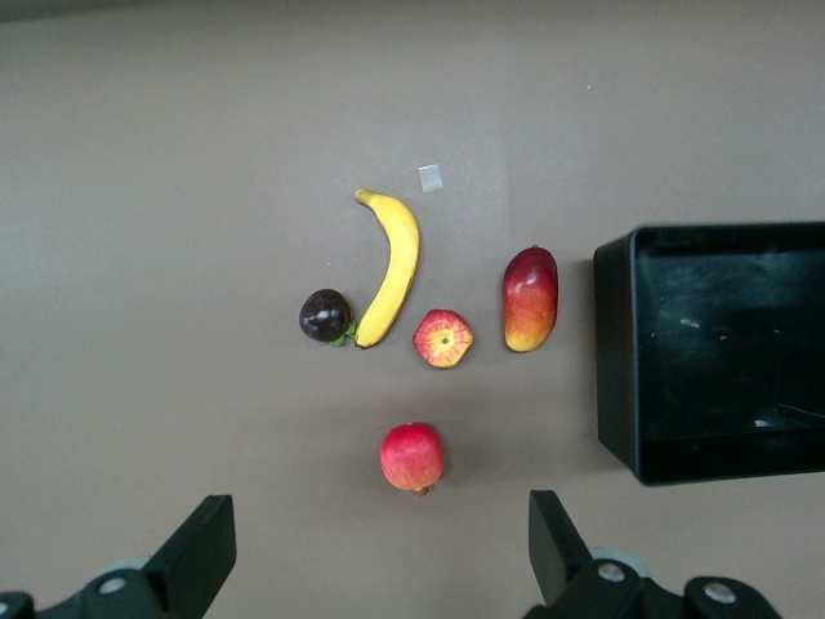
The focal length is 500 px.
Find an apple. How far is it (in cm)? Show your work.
Pixel: (442, 339)
Endpoints: (426, 363), (459, 314)
Apparent size = sqrt((459 - 426)^2 + (363 - 314)^2) = 59 px
True size ≈ 6.6 cm
Depth = focal length * true size / apparent size = 500 * 6.6 / 59 = 55.9 cm
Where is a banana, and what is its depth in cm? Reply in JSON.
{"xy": [393, 266], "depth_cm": 58.3}
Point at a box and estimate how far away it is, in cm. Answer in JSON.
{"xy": [616, 348], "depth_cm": 52.3}
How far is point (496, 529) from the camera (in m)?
0.637
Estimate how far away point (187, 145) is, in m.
0.609
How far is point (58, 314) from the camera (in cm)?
63.6
